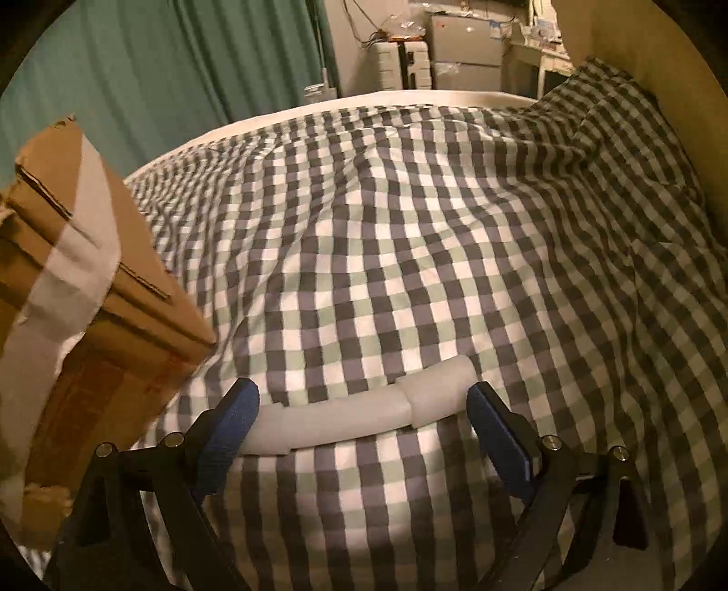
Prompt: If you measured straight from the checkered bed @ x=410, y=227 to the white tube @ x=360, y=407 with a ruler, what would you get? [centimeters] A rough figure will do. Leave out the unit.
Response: 11

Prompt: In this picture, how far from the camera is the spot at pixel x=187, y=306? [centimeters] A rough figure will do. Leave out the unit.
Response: 14

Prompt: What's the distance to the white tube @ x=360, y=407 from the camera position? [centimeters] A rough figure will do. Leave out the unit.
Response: 11

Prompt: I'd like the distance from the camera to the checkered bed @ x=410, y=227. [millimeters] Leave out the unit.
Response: 163

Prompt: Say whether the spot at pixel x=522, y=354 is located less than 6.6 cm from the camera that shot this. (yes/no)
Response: no

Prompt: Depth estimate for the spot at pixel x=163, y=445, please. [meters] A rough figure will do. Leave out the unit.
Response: 0.06

